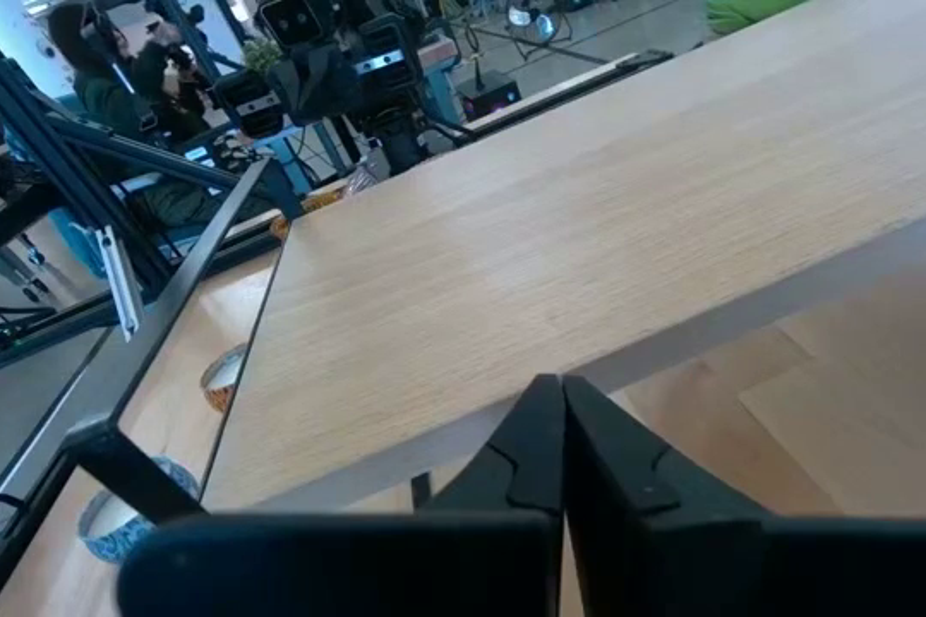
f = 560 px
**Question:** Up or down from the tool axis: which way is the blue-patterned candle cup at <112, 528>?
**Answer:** Down.

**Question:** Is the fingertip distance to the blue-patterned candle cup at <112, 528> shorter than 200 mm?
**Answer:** No.

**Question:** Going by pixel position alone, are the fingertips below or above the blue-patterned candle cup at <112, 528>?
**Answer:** Above.

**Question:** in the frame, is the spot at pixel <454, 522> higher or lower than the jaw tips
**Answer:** Lower.

